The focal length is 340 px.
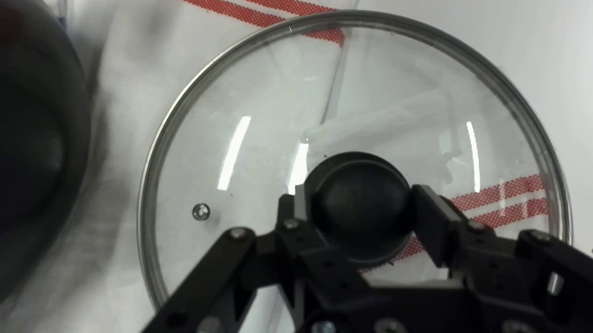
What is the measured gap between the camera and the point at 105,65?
222 mm

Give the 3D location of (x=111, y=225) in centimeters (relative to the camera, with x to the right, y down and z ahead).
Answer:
(-11.5, 3.5, 21.0)

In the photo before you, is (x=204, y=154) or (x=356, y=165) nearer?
(x=356, y=165)

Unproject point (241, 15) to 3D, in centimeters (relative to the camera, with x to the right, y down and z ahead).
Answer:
(-3.8, -10.2, 22.9)

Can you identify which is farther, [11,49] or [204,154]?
[204,154]

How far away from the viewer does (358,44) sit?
0.228m

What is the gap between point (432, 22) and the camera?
233 mm

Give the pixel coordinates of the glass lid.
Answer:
(259, 92)

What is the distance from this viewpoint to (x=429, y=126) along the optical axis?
0.221m

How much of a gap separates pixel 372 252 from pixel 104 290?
0.529 feet

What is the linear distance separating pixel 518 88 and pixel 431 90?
0.052m

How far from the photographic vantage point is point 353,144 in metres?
0.219

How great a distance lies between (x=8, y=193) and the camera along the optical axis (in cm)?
13.9

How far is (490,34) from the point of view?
233 mm

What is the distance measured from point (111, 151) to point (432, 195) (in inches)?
7.48

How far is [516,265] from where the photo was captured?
98mm

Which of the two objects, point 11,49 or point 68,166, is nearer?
point 11,49

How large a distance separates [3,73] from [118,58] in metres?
0.098
